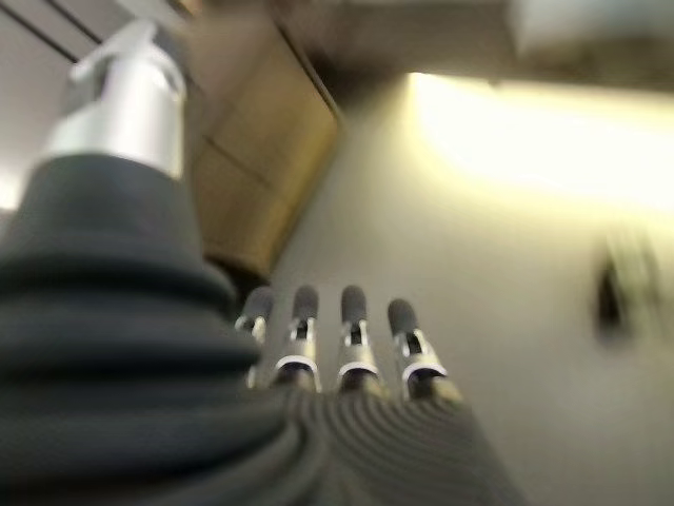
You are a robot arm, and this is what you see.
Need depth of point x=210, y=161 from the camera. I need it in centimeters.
Looks like 64.4 centimetres.

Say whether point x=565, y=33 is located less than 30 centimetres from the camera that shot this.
No.

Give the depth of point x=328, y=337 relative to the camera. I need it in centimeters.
Looks like 77.8 centimetres.

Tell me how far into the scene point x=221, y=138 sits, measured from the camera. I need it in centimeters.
I'd say 64.3 centimetres.

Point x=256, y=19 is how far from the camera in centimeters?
Maybe 60.2 centimetres.

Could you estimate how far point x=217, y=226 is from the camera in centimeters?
Approximately 70.7 centimetres.

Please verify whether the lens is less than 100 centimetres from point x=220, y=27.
Yes.

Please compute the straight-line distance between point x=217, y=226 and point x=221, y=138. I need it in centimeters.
Close to 18.7 centimetres.

